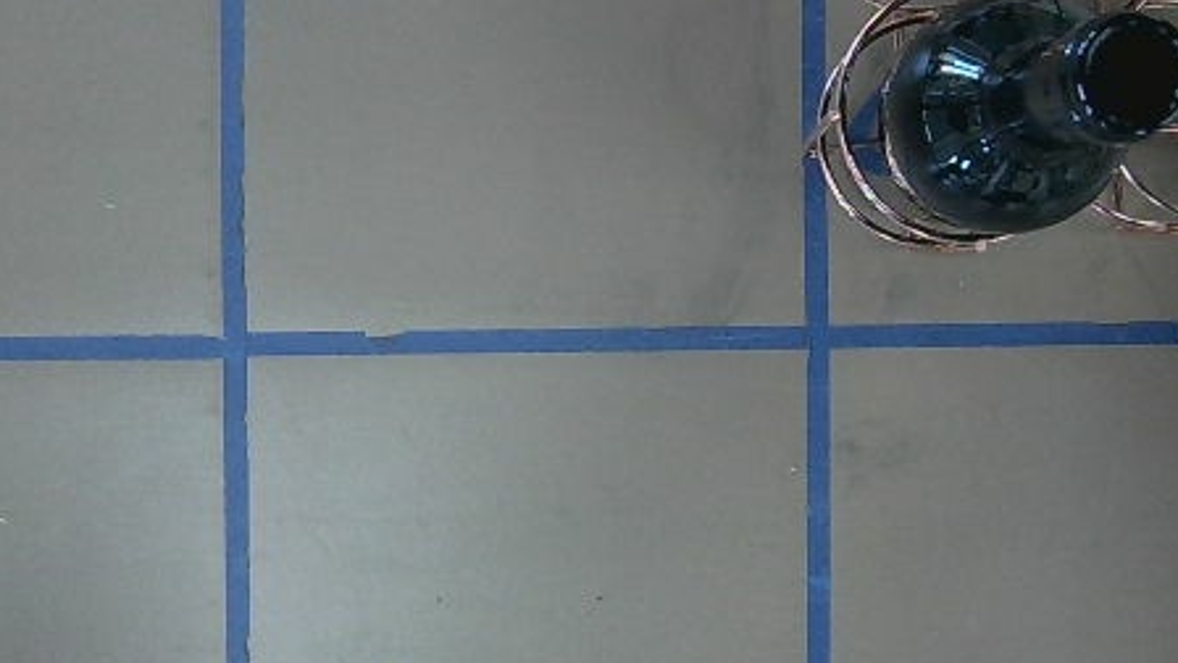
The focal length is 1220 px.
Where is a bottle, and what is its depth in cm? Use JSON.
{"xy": [1018, 98], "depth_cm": 31.1}
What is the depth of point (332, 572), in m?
0.512
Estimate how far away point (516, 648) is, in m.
0.515
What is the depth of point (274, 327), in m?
0.510
